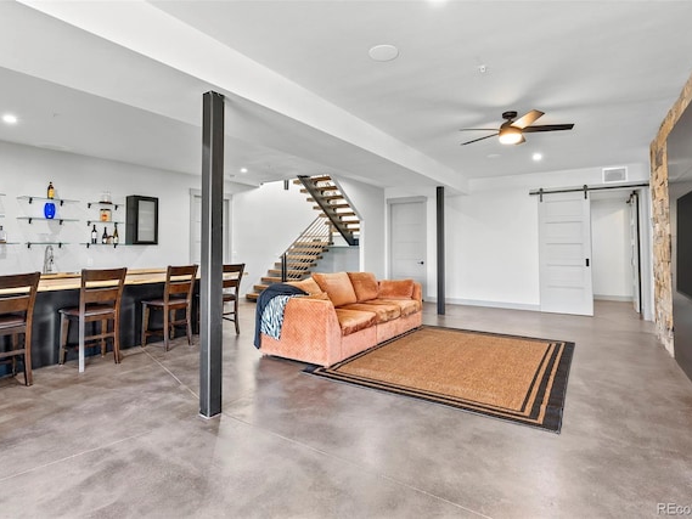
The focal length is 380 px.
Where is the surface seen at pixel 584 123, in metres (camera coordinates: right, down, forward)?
(2.85, -1.63, 4.57)

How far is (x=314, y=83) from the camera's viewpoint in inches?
138

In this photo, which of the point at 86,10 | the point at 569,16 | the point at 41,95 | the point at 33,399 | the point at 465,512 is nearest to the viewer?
the point at 465,512

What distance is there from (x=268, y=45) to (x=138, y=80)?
0.97 meters

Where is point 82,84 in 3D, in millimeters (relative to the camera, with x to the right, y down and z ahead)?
(-1950, -1294, 2833)

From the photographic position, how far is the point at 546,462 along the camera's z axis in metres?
2.16

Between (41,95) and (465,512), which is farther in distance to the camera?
(41,95)

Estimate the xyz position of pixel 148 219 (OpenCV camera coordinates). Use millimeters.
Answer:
(-3469, -707, 6752)

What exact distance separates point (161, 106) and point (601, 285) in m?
9.64

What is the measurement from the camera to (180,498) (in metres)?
1.87

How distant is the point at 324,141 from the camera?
13.9 feet

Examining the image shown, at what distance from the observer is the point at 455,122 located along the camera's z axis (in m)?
4.53

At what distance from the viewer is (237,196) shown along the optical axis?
8402 mm

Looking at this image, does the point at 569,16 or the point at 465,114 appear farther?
the point at 465,114

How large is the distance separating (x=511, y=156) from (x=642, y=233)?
271 cm

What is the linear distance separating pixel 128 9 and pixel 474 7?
6.93 feet

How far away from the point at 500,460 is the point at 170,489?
5.87ft

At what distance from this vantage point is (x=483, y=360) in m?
4.06

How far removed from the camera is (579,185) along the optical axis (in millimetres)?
7071

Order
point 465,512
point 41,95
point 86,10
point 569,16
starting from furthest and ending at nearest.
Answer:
point 41,95 → point 569,16 → point 86,10 → point 465,512

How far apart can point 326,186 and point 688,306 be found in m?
6.56

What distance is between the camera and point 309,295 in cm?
439

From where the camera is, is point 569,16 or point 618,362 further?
point 618,362
